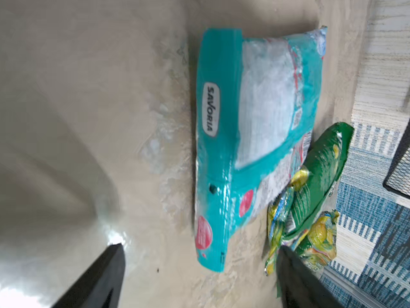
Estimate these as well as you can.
up or down in the cam view to aim at the teal packet at <252, 134>
Answer:
up
In the approach direction, what's the distance between the fingertips and the teal packet at <252, 134>? Report lengths in cm. Round it.
Answer:
roughly 4 cm
Which direction and how far sideways to align the fingertips with the teal packet at <252, 134>? Report lengths in cm. Round it.
Answer:
right by 3 cm
